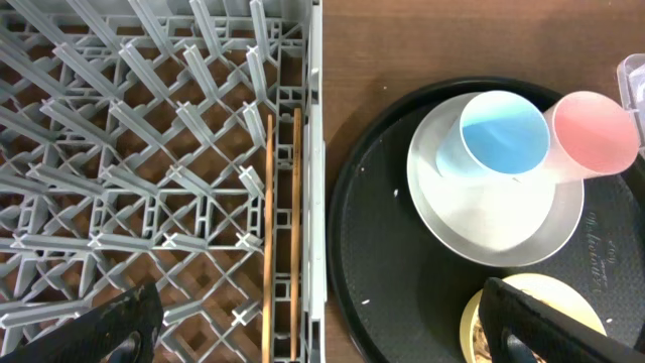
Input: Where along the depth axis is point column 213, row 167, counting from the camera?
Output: Approximately 33.7 centimetres.
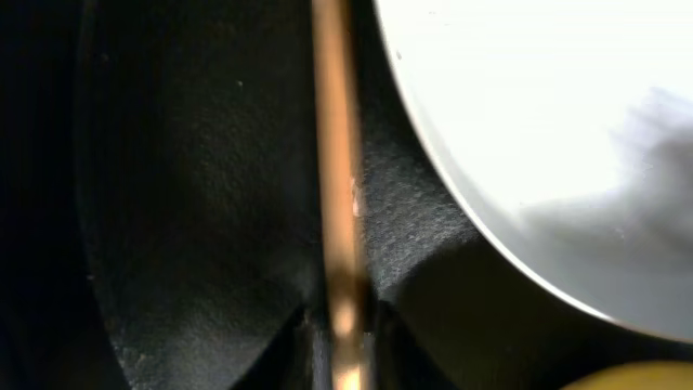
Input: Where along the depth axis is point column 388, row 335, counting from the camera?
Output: Approximately 7.3 centimetres.
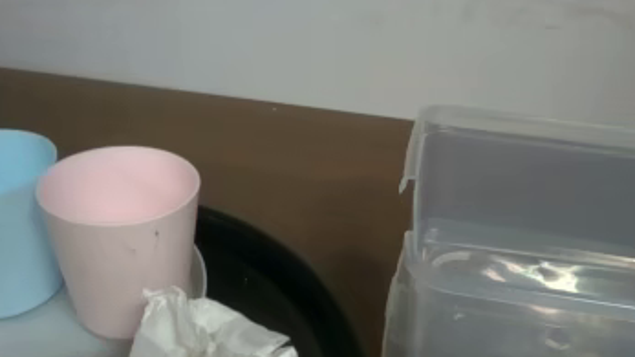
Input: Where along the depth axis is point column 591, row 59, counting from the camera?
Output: Approximately 55.3 centimetres.
